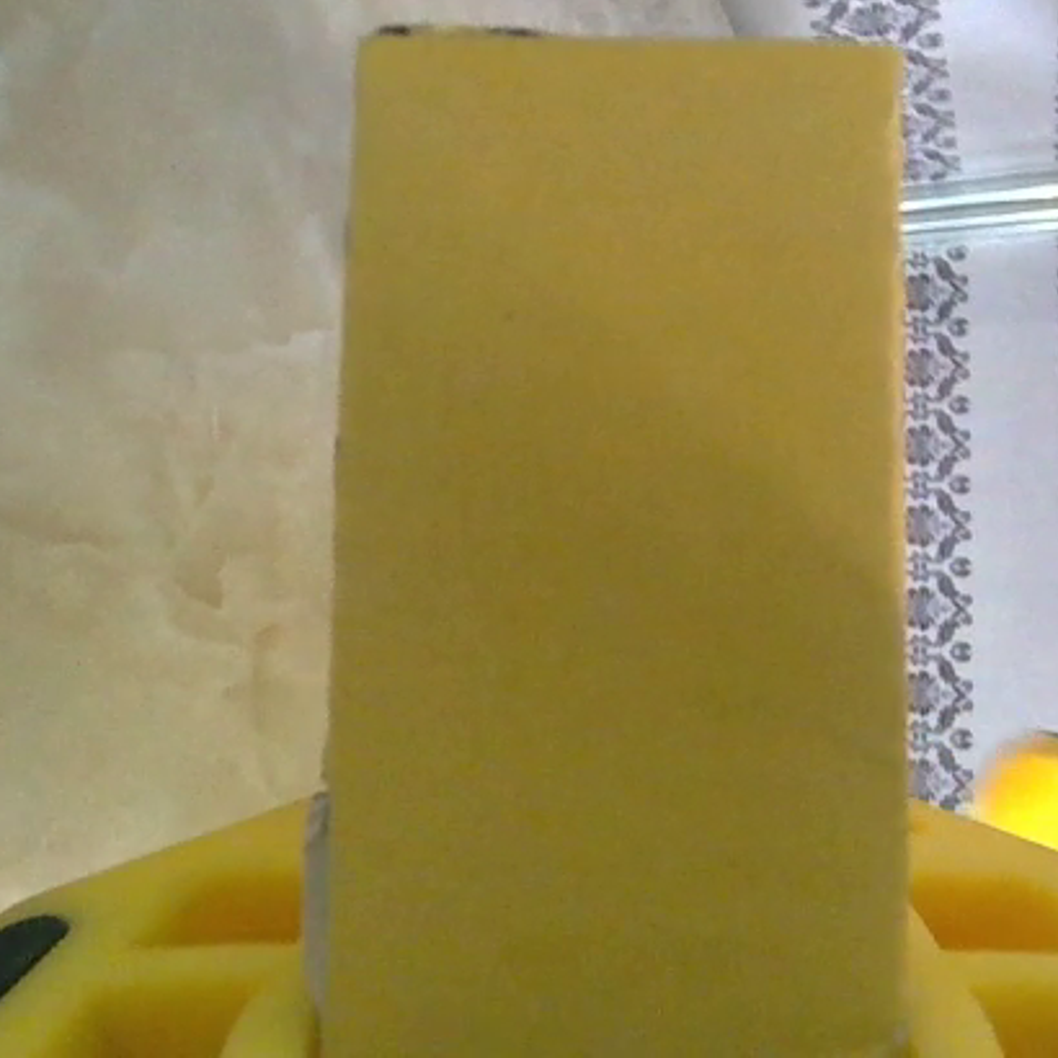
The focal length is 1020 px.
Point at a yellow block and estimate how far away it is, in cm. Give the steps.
Position in the image: (615, 762)
Edge pixels: (338, 544), (898, 555)
Size in the image = √((898 − 338)² + (555 − 544)²) = 560 px
True size ≈ 3.0 cm
Distance from the camera = focal length × true size / size in the image = 1020 × 3.0 / 560 = 5.5 cm
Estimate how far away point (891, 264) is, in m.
0.057
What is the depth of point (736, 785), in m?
0.055
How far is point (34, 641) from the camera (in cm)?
15.8
